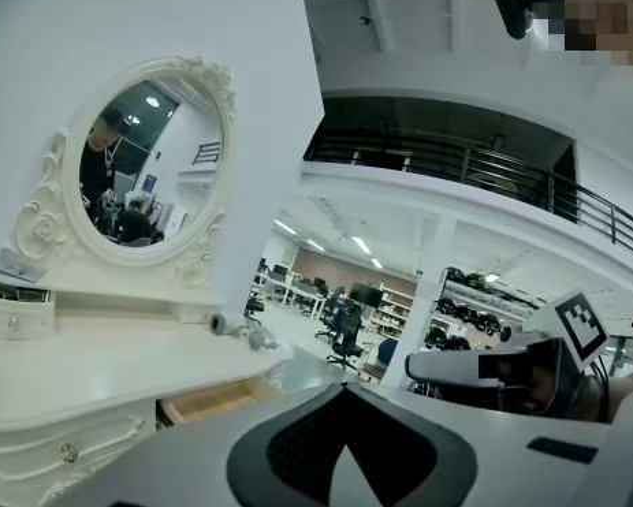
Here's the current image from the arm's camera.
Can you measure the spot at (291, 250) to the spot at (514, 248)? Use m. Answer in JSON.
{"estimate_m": 4.87}
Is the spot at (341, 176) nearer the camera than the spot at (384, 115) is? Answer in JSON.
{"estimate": true}
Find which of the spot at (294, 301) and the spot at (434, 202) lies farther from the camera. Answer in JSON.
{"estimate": "spot at (294, 301)"}
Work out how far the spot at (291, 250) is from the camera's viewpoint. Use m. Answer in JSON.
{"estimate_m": 5.58}
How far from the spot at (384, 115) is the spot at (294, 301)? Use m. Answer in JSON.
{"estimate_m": 4.74}
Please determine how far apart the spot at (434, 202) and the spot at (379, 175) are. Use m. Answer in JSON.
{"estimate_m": 0.87}
